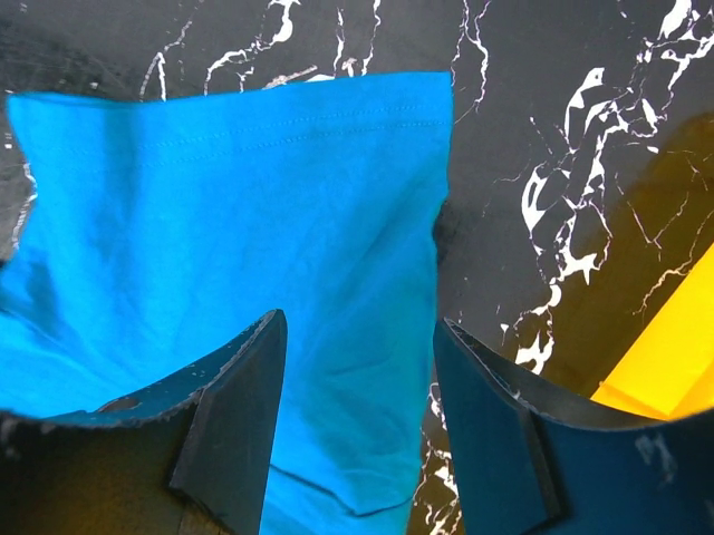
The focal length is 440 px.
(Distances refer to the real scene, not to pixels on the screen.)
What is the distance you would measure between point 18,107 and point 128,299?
0.08 metres

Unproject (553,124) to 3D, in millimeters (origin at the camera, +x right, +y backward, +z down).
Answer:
(85, -193, -66)

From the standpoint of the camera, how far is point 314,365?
18.5 cm

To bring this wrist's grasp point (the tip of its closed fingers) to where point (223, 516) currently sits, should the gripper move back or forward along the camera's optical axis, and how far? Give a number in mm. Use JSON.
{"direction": "back", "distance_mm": 63}

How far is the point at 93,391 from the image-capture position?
170 mm

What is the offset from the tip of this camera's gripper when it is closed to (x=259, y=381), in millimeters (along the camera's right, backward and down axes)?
(-25, 36, 9)

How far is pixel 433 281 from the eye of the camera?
19.1 centimetres

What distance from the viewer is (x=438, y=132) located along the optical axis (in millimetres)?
184

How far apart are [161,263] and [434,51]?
5.50 inches

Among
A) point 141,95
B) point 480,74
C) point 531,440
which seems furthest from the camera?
point 480,74

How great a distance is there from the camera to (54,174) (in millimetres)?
159

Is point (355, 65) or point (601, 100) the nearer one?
point (355, 65)

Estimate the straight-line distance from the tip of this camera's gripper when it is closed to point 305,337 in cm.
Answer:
4.2

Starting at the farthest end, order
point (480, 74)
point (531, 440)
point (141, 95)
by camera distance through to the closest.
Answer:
point (480, 74)
point (141, 95)
point (531, 440)

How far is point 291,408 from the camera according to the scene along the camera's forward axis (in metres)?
0.18

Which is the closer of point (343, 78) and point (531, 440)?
point (531, 440)

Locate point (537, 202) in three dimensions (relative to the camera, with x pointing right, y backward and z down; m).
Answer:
(0.079, -0.196, -0.032)

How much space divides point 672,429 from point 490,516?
57 mm

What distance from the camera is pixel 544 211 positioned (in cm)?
19.7

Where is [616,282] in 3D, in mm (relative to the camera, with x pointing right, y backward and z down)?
(122, -208, 5)

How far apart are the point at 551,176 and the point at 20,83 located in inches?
8.40

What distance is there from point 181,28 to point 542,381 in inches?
6.74

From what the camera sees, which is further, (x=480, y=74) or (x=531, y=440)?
(x=480, y=74)

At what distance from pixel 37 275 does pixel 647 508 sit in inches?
7.59

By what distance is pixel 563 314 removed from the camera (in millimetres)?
205

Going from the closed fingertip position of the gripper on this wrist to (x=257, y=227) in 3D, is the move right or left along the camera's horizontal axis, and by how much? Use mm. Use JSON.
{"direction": "left", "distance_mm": 40}

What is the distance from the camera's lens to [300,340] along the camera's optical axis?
0.18 meters
